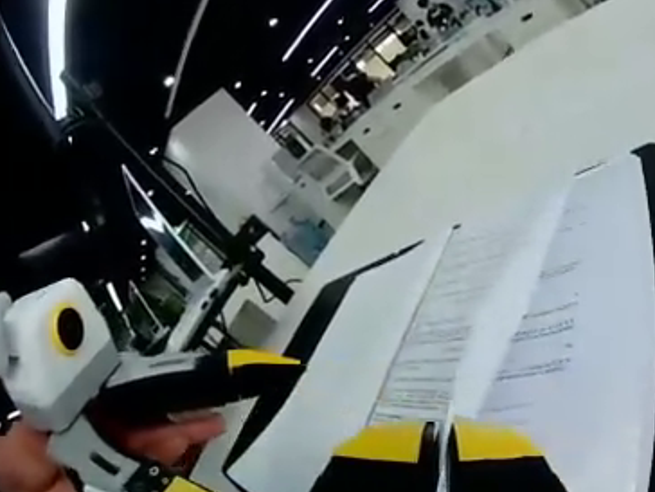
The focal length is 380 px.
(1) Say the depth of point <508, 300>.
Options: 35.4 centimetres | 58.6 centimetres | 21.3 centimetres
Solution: 21.3 centimetres
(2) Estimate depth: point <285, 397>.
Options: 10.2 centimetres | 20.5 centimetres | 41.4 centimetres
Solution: 41.4 centimetres
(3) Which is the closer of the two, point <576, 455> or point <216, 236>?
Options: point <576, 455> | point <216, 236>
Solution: point <576, 455>
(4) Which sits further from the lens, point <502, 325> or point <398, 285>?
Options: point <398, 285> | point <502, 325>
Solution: point <398, 285>
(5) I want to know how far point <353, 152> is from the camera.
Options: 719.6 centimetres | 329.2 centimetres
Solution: 329.2 centimetres
